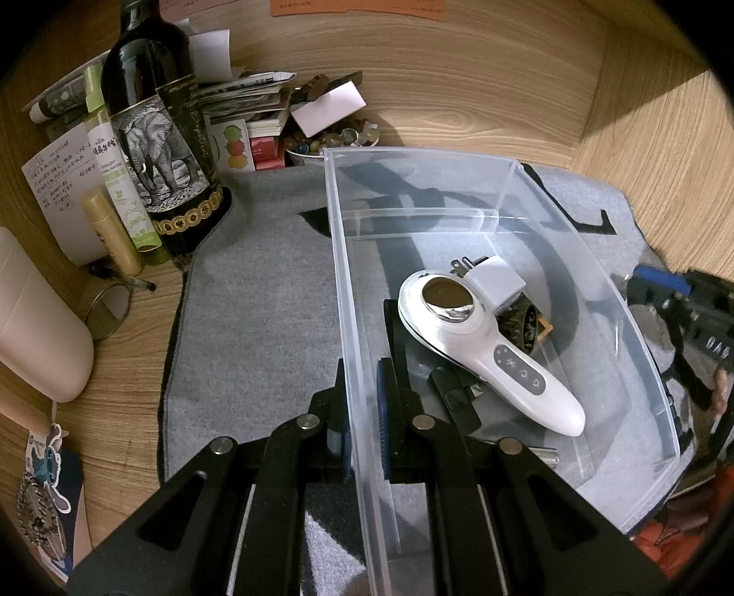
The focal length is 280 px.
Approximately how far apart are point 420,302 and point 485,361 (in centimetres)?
5.0

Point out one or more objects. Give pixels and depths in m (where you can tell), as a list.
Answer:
- beige cylinder (32, 321)
- yellow tube (112, 231)
- white plug adapter (496, 279): 0.162 m
- elephant label (160, 137): 0.123 m
- grey mat (257, 293): 0.196 m
- green spray bottle (114, 169)

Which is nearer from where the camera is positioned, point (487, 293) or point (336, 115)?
point (487, 293)

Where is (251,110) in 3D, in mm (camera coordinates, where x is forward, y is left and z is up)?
(193, 101, 162)

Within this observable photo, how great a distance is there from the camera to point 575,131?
34.8 centimetres

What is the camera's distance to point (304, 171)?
248mm

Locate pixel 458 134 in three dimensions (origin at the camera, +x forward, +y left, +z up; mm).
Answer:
(356, -136, 242)

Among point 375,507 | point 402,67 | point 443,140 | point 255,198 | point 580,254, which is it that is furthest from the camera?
point 443,140

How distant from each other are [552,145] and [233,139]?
506 mm

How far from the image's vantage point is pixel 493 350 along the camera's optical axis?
0.486 ft

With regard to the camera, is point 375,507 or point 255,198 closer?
point 375,507

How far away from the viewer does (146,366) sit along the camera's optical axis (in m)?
0.166

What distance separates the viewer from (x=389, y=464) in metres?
0.067

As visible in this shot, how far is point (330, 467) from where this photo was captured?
65 mm

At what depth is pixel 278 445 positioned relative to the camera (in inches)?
2.60

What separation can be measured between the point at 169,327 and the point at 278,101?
216mm

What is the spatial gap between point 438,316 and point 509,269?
0.066 metres

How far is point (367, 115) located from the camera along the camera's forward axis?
1.040 feet
